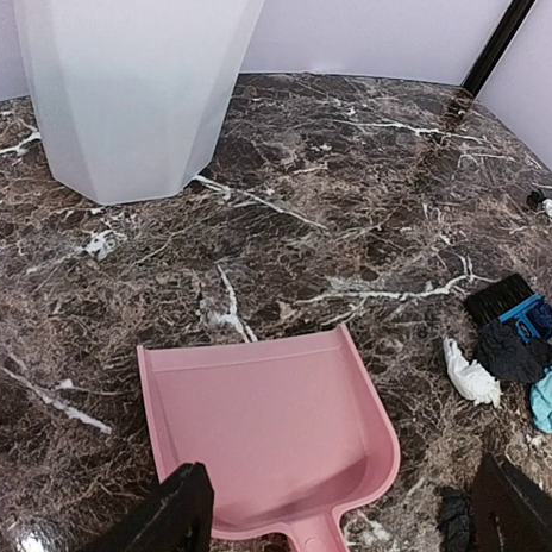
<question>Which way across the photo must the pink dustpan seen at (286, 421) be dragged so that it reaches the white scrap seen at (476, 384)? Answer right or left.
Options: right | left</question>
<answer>right</answer>
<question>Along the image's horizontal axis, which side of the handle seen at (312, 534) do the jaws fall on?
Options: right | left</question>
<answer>right</answer>
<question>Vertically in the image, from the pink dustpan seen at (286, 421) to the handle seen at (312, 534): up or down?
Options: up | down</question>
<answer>down</answer>
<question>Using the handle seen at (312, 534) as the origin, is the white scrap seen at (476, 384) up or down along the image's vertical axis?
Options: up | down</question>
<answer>up</answer>
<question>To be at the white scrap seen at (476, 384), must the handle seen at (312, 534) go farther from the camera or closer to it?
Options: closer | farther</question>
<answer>farther</answer>
